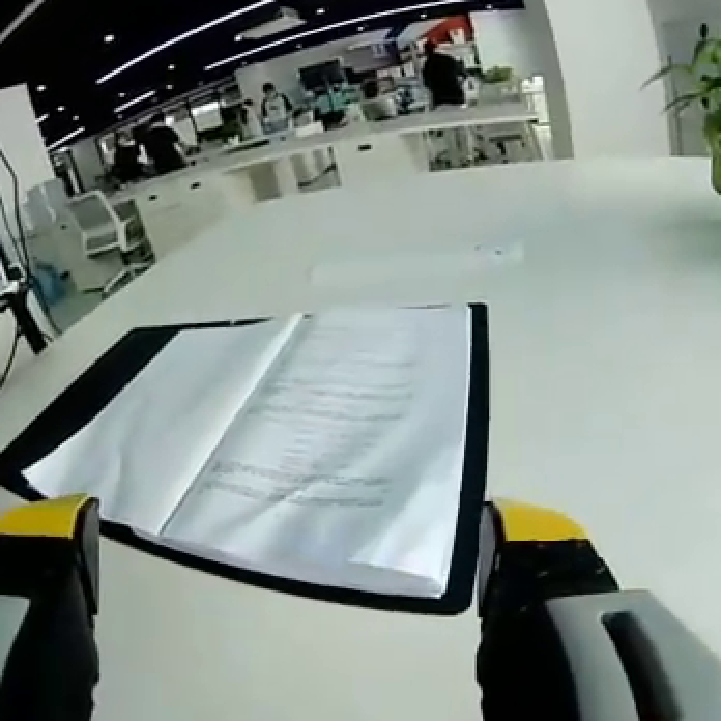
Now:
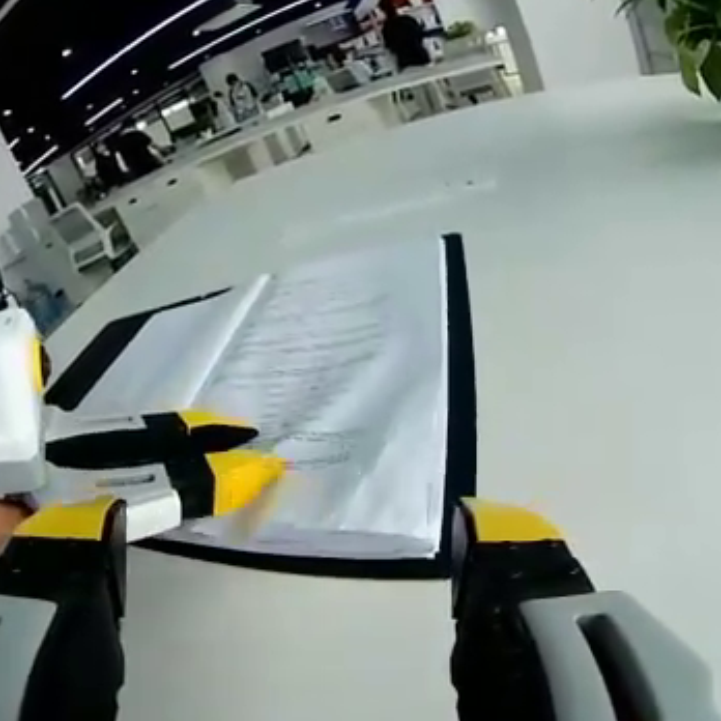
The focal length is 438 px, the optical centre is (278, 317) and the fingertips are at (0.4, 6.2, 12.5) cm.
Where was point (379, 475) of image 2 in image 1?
[401, 523]
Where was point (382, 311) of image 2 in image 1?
[412, 374]
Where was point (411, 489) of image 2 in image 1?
[428, 539]
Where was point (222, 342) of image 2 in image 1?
[257, 375]
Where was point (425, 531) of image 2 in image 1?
[438, 574]
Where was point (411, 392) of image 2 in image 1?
[434, 453]
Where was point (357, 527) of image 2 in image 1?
[381, 565]
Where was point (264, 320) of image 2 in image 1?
[297, 358]
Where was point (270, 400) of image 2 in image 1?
[300, 436]
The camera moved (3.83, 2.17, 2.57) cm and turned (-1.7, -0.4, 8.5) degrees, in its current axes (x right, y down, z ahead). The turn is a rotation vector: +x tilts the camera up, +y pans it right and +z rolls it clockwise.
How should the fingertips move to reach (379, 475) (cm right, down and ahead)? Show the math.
Same point in image 1: (401, 523)
Lens distortion: too large to triangulate
Estimated depth ~ 19.1 cm
Right of the camera ~ 4.7 cm
Down from the camera ~ 7.4 cm
From the fingertips = (right, down, depth) - fingertips = (4.7, 7.4, 19.1) - (0.4, 6.2, 12.5) = (4.3, 1.2, 6.6) cm
If I closed now, would that point be between the fingertips? no
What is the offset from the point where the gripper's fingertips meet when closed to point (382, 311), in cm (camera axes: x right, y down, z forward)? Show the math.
Same point in image 1: (412, 374)
Lens distortion: too large to triangulate
Estimated depth ~ 32.0 cm
Right of the camera = (x - centre x) * depth / focal length = (382 - 278) * 32.0 / 438 = 7.6 cm
Down from the camera = (y - centre y) * depth / focal length = (311 - 317) * 32.0 / 438 = -0.4 cm
From the fingertips = (right, down, depth) - fingertips = (7.6, -0.4, 32.0) - (0.4, 6.2, 12.5) = (7.2, -6.6, 19.5) cm
If I closed now, would that point be between the fingertips? no
